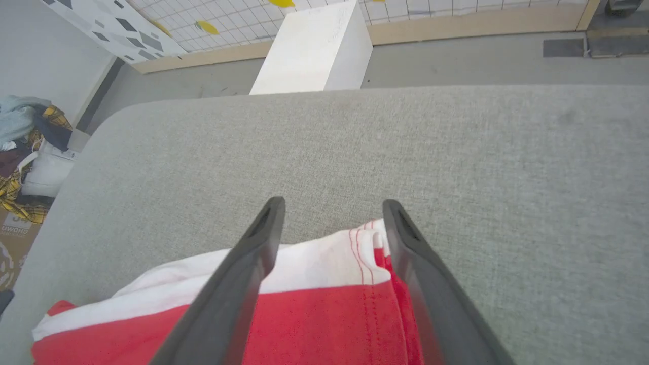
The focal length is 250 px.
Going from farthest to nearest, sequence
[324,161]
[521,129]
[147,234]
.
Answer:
[147,234] → [324,161] → [521,129]

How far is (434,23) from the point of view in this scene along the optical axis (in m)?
0.587

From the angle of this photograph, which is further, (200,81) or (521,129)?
(200,81)

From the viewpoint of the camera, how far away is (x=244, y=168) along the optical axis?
22.9 cm

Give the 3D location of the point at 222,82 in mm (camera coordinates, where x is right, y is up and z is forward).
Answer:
(-392, 380, 962)

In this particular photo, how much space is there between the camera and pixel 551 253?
0.120 m

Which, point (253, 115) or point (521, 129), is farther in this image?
point (253, 115)

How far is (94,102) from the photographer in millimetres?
1511

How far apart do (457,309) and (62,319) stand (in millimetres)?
279

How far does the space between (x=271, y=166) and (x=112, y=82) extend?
202.7 cm

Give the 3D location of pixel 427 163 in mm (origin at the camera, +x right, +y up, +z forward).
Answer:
(67, 11, 164)

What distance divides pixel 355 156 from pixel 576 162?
127 mm

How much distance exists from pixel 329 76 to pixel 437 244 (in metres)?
0.482

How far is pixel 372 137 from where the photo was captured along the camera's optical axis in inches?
7.50

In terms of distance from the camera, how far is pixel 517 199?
135 millimetres

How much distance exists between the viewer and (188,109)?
333 millimetres

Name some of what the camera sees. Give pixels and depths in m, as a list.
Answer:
- white box [314,48]: 0.590 m

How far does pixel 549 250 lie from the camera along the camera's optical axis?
0.120 meters
